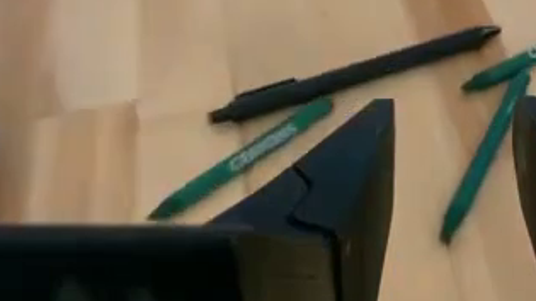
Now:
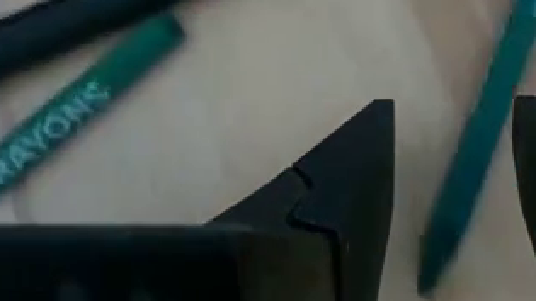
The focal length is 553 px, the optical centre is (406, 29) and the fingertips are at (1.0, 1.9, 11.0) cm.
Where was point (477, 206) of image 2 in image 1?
[473, 204]
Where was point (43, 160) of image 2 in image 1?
[261, 158]
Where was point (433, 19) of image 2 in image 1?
[458, 116]
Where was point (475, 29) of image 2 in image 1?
[480, 124]
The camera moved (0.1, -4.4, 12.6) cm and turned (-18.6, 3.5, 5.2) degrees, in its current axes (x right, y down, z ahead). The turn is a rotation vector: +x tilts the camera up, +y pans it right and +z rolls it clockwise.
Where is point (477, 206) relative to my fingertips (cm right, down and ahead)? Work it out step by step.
Same point in image 1: (473, 204)
Lens distortion: small
With the camera's turn undone = (473, 204) rotated by (18.6, -3.5, -5.2) degrees = (443, 14)
Shift in y = 14 - 206 = -192 px
Pixels from centre = 14 - 29 = -15 px
Depth = (focal length * move down - pixels from centre * move ahead) / shift = (553 * (-4.4) - (-15) * 12.6) / (-192) = (-2433.2 - (-189)) / (-192) = -2244.2 / (-192) = 11.7 cm
Right of the camera = (x - centre x) * depth / focal length = (477 - 406) * 11.7 / 553 = 1.5 cm
Down from the camera = (y - centre y) * depth / focal length = (206 - 29) * 11.7 / 553 = 3.7 cm
Offset = (right, down, depth) - fingertips = (1.5, 3.7, 11.7) - (1.0, 1.9, 11.0) = (0.5, 1.8, 0.7) cm
Would closing now pinch that exact spot? no
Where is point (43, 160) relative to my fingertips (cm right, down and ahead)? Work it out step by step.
Same point in image 1: (261, 158)
Lens distortion: small
With the camera's turn undone = (261, 158) rotated by (18.6, -3.5, -5.2) degrees = (232, -9)
Shift in x = 232 - 43 = 189 px
Pixels from centre = 232 - 406 = -174 px
Depth = (focal length * move right - pixels from centre * move ahead) / shift = (553 * 0.1 - (-174) * 12.6) / 189 = (55.3 - (-2192.4)) / 189 = 2247.7 / 189 = 11.9 cm
Right of the camera = (x - centre x) * depth / focal length = (43 - 406) * 11.9 / 553 = -7.8 cm
Down from the camera = (y - centre y) * depth / focal length = (160 - 29) * 11.9 / 553 = 2.8 cm
Offset = (right, down, depth) - fingertips = (-7.8, 2.8, 11.9) - (1.0, 1.9, 11.0) = (-8.8, 0.9, 0.9) cm
Would closing now pinch that exact spot? no
